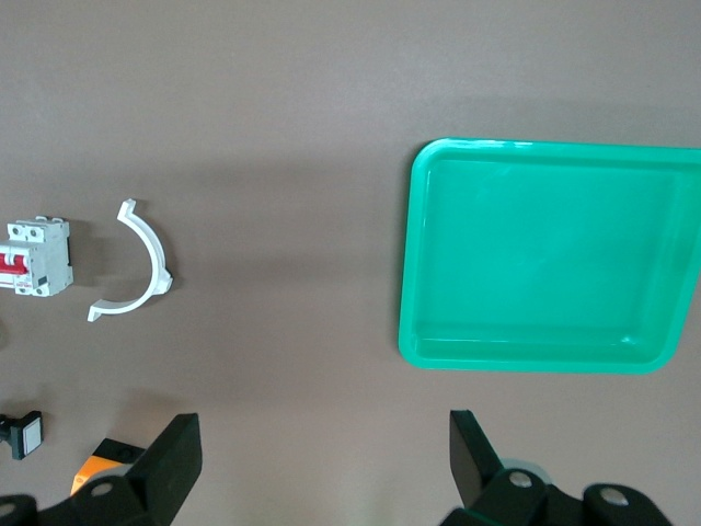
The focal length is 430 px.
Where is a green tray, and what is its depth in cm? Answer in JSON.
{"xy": [553, 254], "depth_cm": 48.9}
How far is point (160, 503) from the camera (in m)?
0.118
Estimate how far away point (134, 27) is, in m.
0.412
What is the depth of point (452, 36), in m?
0.419
